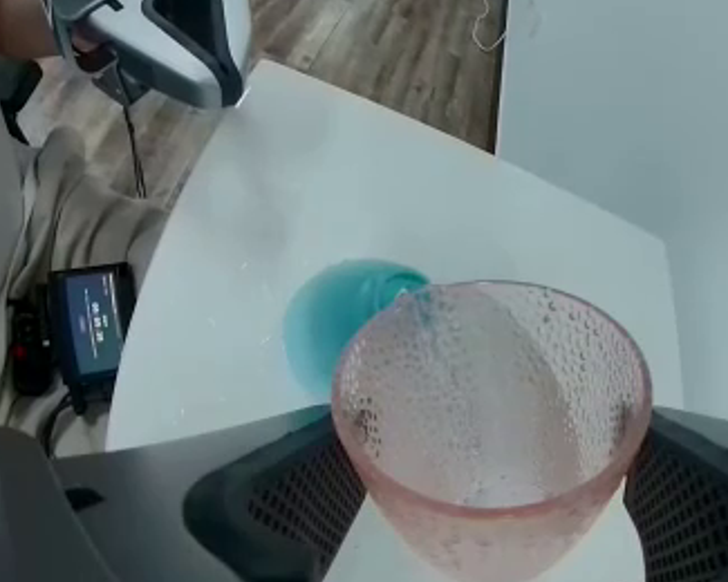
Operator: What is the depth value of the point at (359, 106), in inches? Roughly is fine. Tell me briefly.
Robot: It's about 12 inches away.
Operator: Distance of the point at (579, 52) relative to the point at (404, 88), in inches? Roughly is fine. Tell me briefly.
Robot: 28 inches or so.
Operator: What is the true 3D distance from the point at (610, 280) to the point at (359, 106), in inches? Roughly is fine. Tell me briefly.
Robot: I'd say 14 inches.
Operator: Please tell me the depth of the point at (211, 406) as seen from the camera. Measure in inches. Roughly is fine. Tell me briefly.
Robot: I'd say 9 inches.
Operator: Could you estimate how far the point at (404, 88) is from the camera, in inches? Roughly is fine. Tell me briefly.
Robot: Somewhere near 49 inches.
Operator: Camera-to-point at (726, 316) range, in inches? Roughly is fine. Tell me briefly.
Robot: I'd say 12 inches.
